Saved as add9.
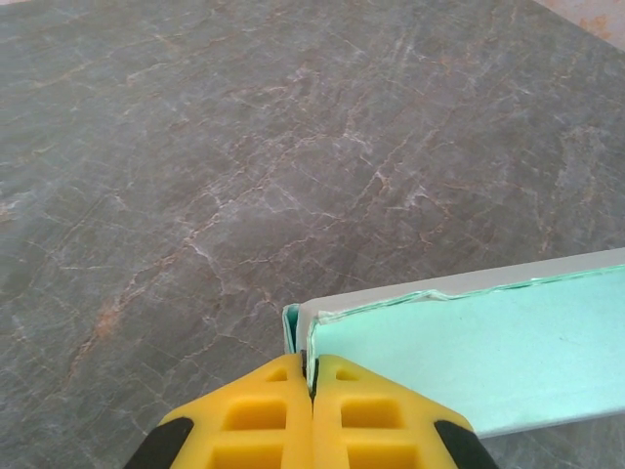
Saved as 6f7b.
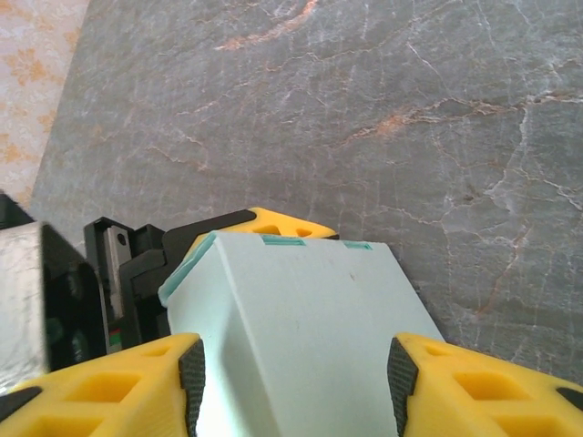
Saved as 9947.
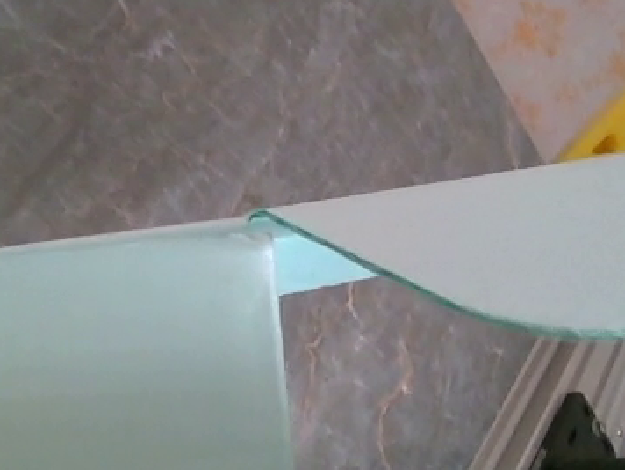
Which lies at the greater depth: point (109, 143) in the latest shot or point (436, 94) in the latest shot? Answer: I'd go with point (436, 94) in the latest shot.
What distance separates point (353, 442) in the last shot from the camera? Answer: Approximately 39.8 cm.
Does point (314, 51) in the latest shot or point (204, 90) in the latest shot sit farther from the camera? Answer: Farther: point (314, 51) in the latest shot
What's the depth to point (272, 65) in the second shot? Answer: I'd say 25.3 cm.
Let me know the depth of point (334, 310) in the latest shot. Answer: The camera is 41.9 cm from point (334, 310) in the latest shot.
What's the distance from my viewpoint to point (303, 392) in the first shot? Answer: Looks like 7.2 cm.
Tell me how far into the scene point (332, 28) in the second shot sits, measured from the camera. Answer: Roughly 22.4 cm from the viewpoint.
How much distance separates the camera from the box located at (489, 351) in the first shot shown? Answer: That's 10.2 cm.
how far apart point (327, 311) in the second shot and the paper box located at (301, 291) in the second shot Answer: The distance is about 1.1 cm.
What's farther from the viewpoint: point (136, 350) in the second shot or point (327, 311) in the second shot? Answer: Point (327, 311) in the second shot is deeper.
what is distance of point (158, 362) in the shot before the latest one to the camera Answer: Point (158, 362) in the shot before the latest one sits about 7.3 cm away.
